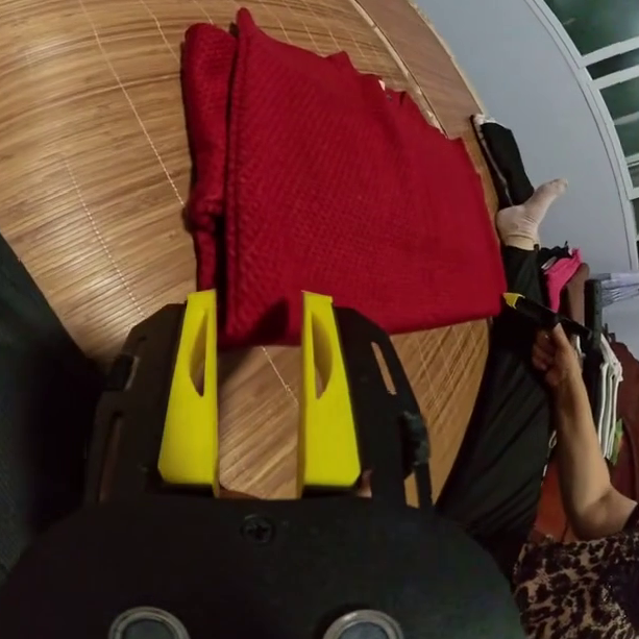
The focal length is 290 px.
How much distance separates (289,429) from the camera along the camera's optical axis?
0.270 meters

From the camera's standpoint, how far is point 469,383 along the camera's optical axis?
55.5 cm

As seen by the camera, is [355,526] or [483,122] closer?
[355,526]

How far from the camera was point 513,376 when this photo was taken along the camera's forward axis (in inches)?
23.01

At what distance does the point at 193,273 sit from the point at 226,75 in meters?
0.191

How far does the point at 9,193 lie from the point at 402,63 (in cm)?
80.3

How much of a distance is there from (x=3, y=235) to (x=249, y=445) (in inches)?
10.21

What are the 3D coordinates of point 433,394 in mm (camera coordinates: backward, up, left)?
(-446, -117, -181)

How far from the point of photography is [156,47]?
0.182m

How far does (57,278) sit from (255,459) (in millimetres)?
220

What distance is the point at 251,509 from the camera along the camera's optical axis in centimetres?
5.0

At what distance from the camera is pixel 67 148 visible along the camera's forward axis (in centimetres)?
14.0

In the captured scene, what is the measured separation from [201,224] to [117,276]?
0.074 m

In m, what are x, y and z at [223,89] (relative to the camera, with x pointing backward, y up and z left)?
(-0.200, 0.205, 0.075)

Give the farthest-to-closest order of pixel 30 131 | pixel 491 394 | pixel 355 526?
1. pixel 491 394
2. pixel 30 131
3. pixel 355 526

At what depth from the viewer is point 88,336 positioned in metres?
0.158

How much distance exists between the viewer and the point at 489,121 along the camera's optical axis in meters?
0.770

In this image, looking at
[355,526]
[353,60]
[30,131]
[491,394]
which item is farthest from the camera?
[491,394]

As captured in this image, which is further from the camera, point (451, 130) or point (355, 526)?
point (451, 130)

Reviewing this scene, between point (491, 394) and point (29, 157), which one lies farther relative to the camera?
point (491, 394)

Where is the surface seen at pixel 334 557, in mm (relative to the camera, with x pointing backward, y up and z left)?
(-46, -45, -5)

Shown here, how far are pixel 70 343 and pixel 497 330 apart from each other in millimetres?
775

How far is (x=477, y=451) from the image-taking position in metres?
0.532
